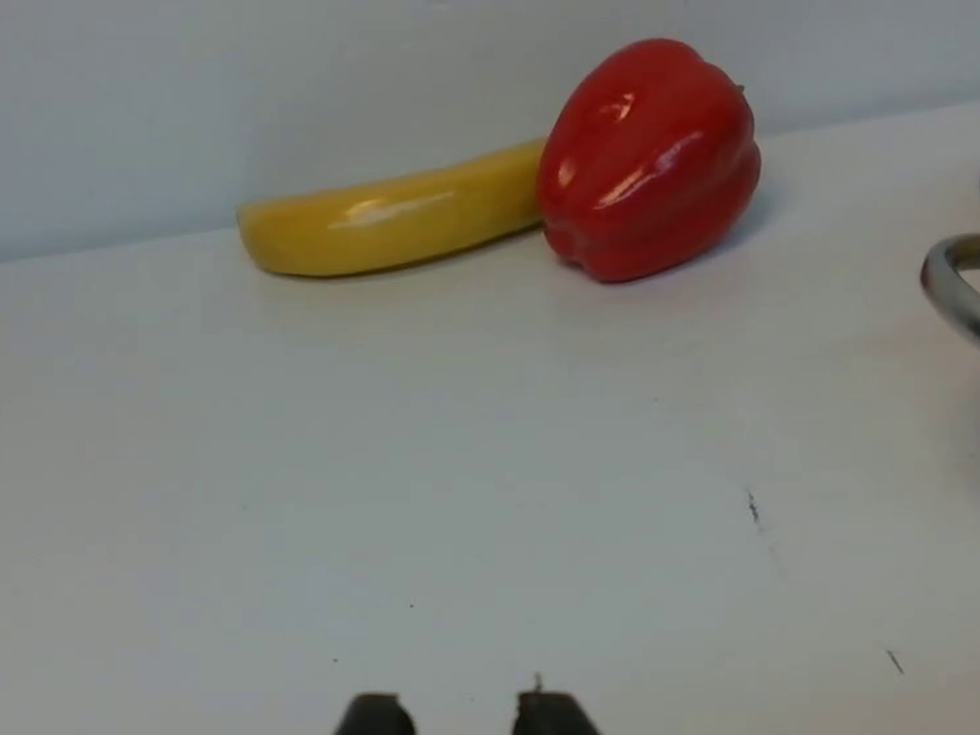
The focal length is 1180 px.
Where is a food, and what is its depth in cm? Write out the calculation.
Location: (650, 154)
Endpoints: (576, 263), (718, 70)
Span in the image = √((718 − 576)² + (263 − 70)²) = 240 px
Real span ≈ 8.7 cm
Depth = focal length × real span / span in the image = 1180 × 8.7 / 240 = 42.8 cm
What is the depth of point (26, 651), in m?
0.35
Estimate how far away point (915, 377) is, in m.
0.40
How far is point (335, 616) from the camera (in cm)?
34.5
